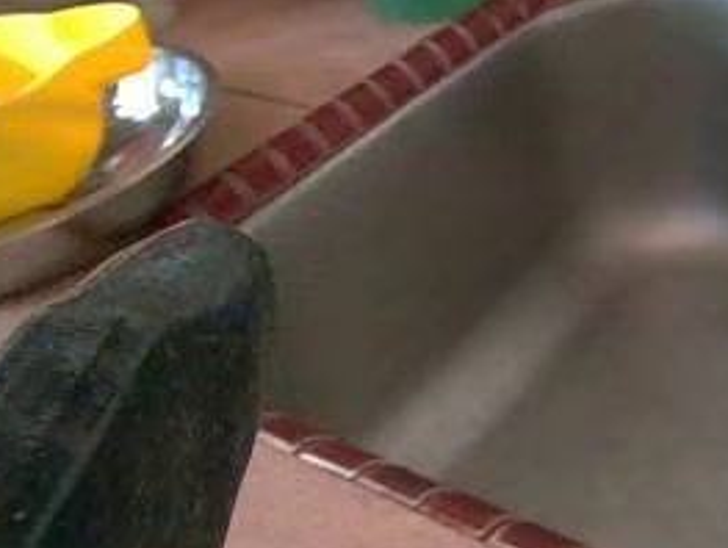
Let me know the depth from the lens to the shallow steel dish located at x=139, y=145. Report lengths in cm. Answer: 39.5 cm.
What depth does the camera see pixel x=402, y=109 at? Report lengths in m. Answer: 0.461 m.
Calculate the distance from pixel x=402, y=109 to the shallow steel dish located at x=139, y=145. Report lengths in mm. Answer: 115 mm.
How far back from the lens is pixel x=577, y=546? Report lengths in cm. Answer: 24.0 cm.
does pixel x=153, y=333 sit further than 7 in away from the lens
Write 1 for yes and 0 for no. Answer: 0
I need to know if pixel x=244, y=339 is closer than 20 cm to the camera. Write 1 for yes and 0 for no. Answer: 1
